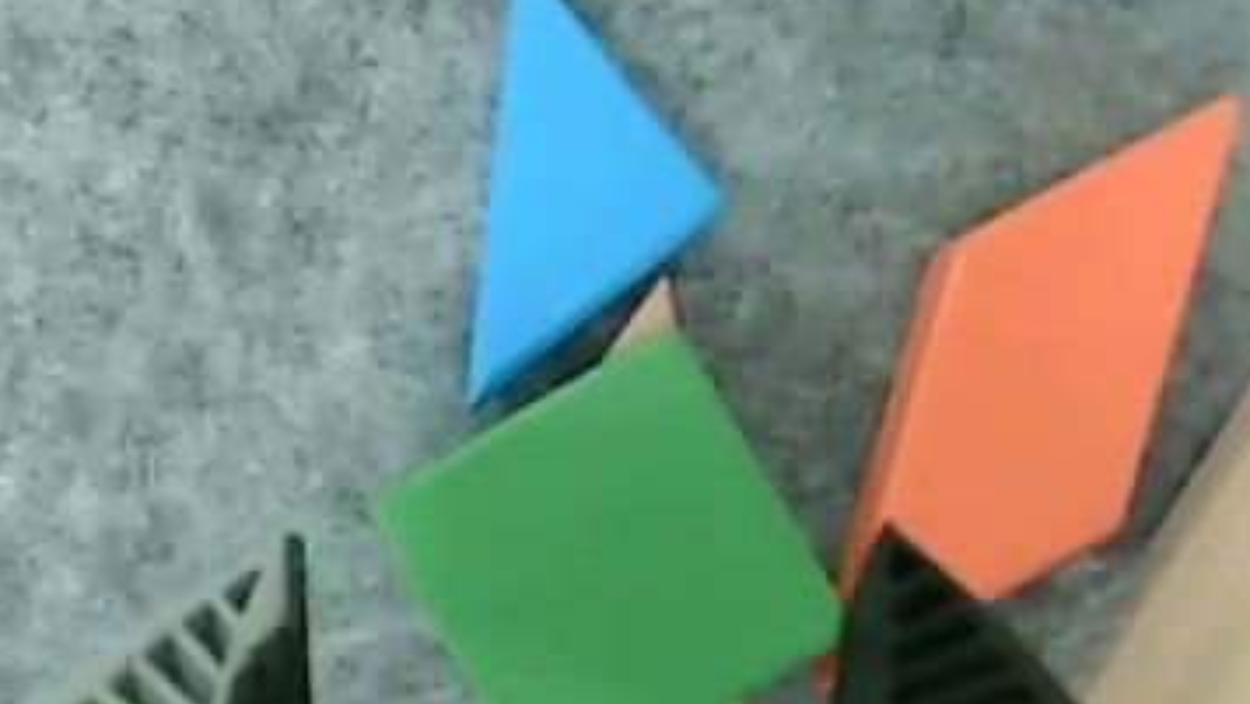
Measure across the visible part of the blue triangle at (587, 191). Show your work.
True size ≈ 2.2 cm
Edges: (489, 180), (719, 206)
Size in the image = √((719 - 489)² + (206 - 180)²) = 231 px
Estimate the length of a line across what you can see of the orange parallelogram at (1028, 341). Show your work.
True size ≈ 2.4 cm
Edges: (917, 306), (1164, 385)
Size in the image = √((1164 - 917)² + (385 - 306)²) = 259 px
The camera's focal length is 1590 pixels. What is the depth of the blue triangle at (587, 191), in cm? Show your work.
Depth = focal length · true size / size in the image = 1590 · 2.2 / 231 = 15.1 cm
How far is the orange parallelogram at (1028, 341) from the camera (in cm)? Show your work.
Depth = focal length · true size / size in the image = 1590 · 2.4 / 259 = 14.7 cm
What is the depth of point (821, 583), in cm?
14.2
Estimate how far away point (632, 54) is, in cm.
15.7
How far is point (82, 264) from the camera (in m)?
0.15
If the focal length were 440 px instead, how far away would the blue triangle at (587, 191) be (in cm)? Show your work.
Depth = focal length · true size / size in the image = 440 · 2.2 / 231 = 4.2 cm
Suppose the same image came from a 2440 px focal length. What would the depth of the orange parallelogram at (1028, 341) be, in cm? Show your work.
Depth = focal length · true size / size in the image = 2440 · 2.4 / 259 = 22.6 cm
